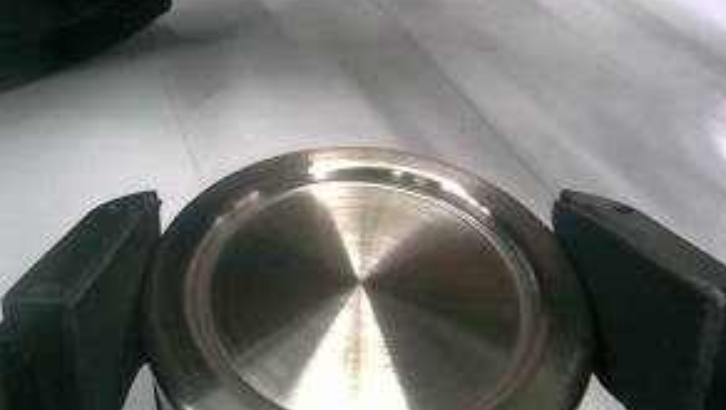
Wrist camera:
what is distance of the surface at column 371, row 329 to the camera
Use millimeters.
The camera is 78mm from the surface at column 371, row 329.

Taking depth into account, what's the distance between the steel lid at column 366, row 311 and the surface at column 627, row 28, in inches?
Approximately 7.2in.

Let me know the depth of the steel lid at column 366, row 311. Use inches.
3.1in, roughly.

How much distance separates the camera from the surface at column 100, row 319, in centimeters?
Maybe 6.7cm.

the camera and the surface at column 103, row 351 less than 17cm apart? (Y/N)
Y

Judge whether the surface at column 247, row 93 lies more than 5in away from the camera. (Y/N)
Y

